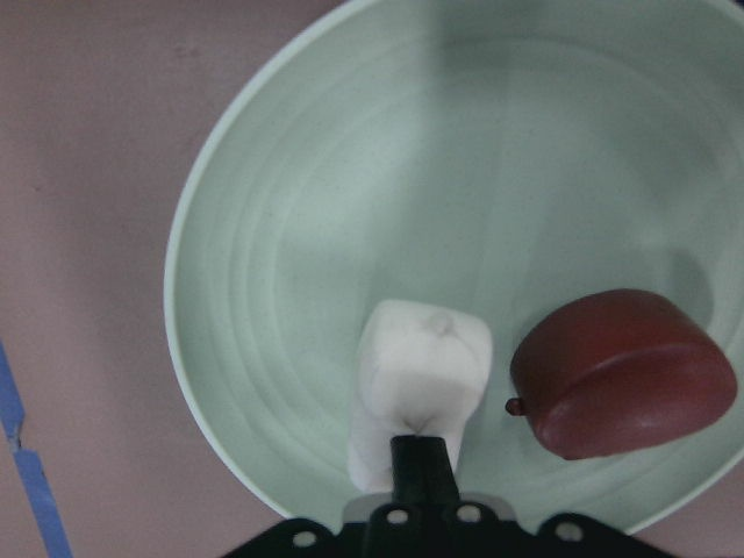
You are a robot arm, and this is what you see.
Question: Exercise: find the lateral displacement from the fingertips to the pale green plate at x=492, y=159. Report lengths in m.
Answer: 0.023m to the right

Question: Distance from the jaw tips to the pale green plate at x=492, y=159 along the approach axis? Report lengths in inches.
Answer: 0.5in

